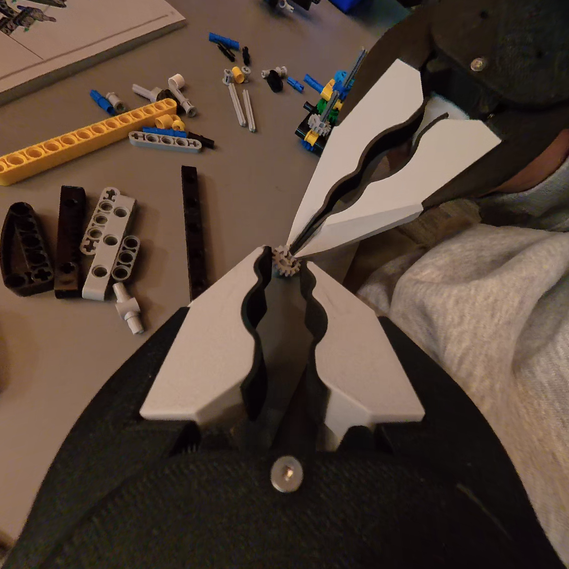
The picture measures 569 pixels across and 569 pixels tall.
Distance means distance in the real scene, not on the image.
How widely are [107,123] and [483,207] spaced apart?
25.7cm

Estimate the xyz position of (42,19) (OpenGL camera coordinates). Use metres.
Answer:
(-0.142, 0.156, -0.167)

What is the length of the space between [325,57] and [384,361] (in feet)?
1.08

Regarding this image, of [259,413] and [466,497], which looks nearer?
[466,497]

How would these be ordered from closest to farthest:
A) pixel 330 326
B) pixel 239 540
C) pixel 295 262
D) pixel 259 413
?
pixel 239 540, pixel 330 326, pixel 259 413, pixel 295 262

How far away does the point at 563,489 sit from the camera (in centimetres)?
8.5

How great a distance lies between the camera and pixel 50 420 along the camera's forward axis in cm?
10.4

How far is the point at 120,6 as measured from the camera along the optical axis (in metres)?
0.20

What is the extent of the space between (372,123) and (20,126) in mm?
173

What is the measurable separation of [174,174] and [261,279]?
0.10 m

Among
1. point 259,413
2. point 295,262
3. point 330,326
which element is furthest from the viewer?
point 295,262

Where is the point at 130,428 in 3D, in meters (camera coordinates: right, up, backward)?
(-0.034, -0.032, -0.062)

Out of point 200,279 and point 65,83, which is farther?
point 65,83

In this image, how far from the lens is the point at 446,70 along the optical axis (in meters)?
0.12

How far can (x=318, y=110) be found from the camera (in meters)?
0.21

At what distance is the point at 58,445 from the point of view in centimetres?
10.2

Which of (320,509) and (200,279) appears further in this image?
(200,279)

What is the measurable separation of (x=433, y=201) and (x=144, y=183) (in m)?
0.15

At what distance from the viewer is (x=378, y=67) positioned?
130 mm

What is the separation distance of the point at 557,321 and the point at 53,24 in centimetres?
31.1

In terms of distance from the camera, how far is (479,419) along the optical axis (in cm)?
6.2

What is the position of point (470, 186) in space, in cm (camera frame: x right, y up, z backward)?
(8.1, 4.2, -11.7)

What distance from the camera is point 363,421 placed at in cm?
6.4
